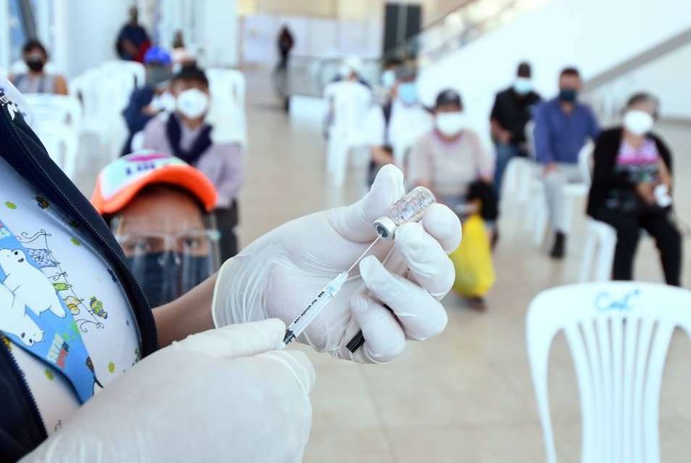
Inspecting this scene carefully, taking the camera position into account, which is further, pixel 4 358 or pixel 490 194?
pixel 490 194

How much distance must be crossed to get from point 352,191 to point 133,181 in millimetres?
3954

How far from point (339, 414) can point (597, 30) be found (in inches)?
202

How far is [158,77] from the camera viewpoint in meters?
5.87

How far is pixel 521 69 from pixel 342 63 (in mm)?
4868

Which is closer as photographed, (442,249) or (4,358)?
(4,358)

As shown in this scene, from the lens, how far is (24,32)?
7.73m

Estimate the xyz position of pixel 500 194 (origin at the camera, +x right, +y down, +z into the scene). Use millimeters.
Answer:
(1187, -280, 5346)

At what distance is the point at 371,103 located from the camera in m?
6.87

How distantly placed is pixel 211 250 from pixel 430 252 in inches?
44.8

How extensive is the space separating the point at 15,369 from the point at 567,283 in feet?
11.4

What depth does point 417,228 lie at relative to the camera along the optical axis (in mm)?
736

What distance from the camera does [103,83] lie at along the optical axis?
6091mm

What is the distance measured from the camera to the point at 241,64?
16.5 metres

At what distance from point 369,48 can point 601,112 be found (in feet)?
22.2

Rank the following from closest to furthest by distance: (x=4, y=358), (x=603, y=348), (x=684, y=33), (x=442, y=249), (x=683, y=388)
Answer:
(x=4, y=358) → (x=442, y=249) → (x=603, y=348) → (x=683, y=388) → (x=684, y=33)

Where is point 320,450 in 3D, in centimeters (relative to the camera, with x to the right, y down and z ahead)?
(-7, 66, 212)

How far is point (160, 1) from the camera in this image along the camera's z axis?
12536mm

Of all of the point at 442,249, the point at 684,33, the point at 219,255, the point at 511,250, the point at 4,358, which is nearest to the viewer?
the point at 4,358

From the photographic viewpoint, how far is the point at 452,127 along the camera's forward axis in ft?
12.0

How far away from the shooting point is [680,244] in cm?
331

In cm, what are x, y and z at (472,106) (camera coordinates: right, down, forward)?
(128, -126, 705)

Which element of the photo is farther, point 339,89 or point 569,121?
point 339,89
